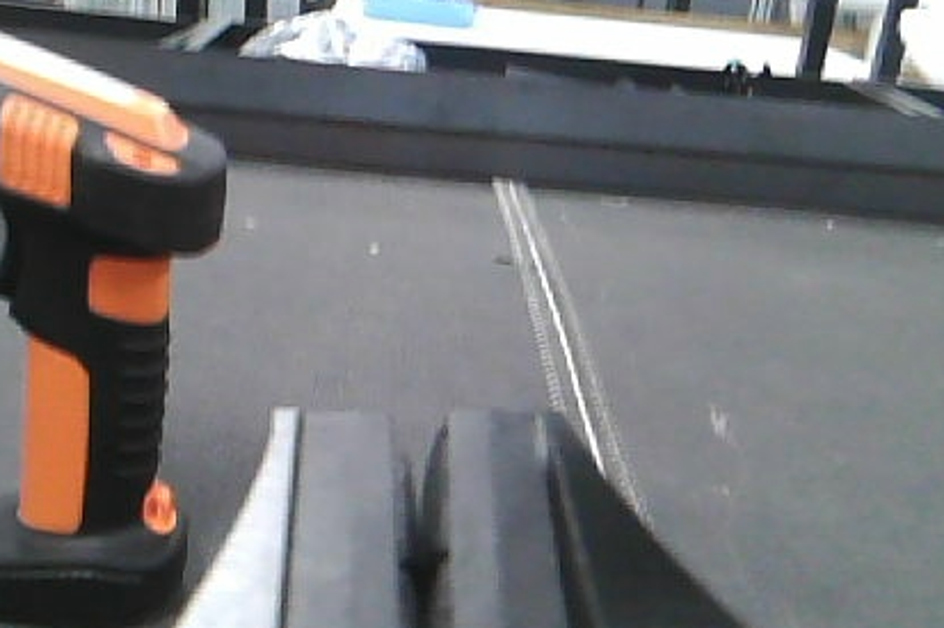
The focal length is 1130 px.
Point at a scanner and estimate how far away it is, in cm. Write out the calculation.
Location: (65, 339)
Edge pixels: (49, 51), (49, 620)
Size in pixels = 620 - 51 = 569 px
Actual size ≈ 18.2 cm
Distance from the camera = focal length * actual size / size in pixels = 1130 * 18.2 / 569 = 36.1 cm
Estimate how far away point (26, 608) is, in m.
0.366
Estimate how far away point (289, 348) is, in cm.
60.8
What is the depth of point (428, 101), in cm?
96.0
